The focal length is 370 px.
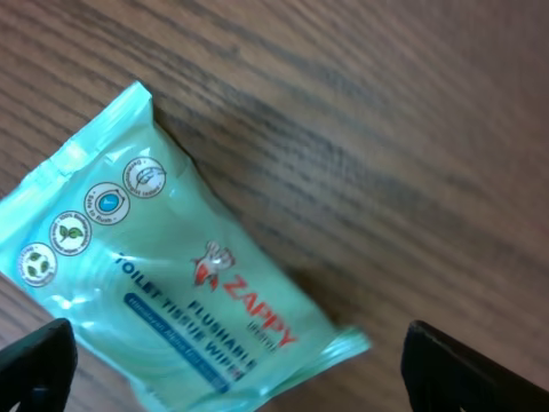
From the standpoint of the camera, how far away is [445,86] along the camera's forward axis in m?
0.16

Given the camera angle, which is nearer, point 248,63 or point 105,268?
point 105,268

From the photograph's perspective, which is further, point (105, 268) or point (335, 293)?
point (335, 293)

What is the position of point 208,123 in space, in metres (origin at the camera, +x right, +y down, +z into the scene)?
(-0.026, -0.033, 0.144)

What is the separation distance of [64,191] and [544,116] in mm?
190

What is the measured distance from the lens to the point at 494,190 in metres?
0.16

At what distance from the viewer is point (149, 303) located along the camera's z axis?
0.12 meters

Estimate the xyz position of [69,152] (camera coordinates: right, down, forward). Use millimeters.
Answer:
(-73, -19, 125)

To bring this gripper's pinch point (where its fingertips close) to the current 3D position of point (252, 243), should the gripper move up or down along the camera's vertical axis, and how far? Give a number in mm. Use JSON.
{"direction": "up", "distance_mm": 21}

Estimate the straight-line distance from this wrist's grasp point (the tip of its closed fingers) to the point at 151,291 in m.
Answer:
0.04

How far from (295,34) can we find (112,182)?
0.09 meters

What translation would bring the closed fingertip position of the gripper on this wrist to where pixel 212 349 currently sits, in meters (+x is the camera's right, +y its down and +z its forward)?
(-0.012, 0.015, 0.032)

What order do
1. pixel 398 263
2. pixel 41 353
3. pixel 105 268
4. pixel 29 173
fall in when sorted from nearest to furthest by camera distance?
pixel 41 353, pixel 105 268, pixel 29 173, pixel 398 263

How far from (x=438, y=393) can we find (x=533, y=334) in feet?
0.37

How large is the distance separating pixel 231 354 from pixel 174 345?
0.066 ft

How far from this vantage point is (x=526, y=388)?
65 millimetres

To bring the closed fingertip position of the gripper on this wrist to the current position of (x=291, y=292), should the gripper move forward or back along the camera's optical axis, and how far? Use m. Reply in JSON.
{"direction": "forward", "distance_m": 0.038}

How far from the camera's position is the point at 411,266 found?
159mm

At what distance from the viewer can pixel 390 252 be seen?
0.16 m

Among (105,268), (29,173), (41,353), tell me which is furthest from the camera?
(29,173)

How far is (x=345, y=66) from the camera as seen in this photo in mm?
150

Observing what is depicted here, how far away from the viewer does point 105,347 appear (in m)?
0.12

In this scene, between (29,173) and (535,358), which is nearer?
(29,173)

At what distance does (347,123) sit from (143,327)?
10.8cm

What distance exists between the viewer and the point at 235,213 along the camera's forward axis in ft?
0.49

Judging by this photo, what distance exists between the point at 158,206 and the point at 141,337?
44mm

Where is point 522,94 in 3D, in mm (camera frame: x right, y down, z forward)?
(100, -45, 160)
